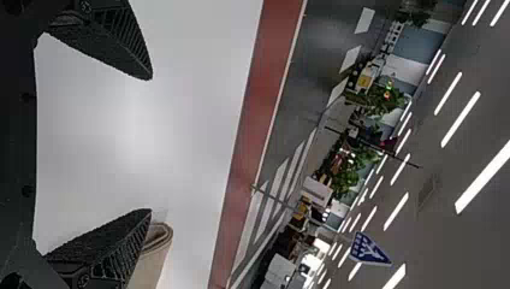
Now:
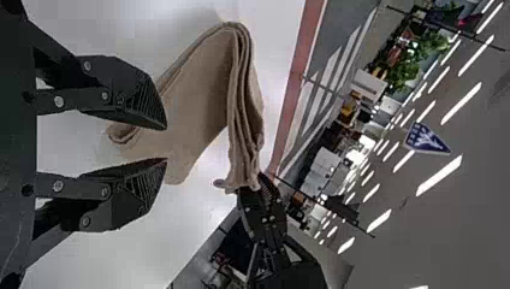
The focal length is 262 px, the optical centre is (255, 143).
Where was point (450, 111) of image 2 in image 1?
[389, 217]
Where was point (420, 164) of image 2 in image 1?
[371, 274]
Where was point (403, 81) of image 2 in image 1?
[347, 187]
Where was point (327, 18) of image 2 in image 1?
[274, 137]
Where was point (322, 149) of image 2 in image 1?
[277, 256]
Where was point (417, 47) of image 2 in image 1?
[356, 158]
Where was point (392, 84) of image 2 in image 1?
[338, 190]
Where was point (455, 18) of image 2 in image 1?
[378, 140]
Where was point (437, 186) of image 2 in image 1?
out of view
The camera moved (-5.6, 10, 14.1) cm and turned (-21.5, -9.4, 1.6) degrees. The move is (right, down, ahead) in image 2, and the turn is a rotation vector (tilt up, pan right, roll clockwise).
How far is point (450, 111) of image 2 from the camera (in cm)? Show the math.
In image 1: (389, 217)
Lens distortion: small
Without the rotation = (389, 217) rotated by (21.5, 9.4, -1.6) degrees = (444, 114)
Shift in x = 444 − 450 = -6 px, too small to triangulate
Estimated depth ≈ 617.4 cm
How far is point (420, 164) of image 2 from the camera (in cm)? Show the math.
In image 1: (371, 274)
Lens distortion: small
Without the rotation = (371, 274) rotated by (21.5, 9.4, -1.6) degrees = (413, 168)
Shift in x = 413 − 420 = -7 px, too small to triangulate
Estimated depth ≈ 603.8 cm
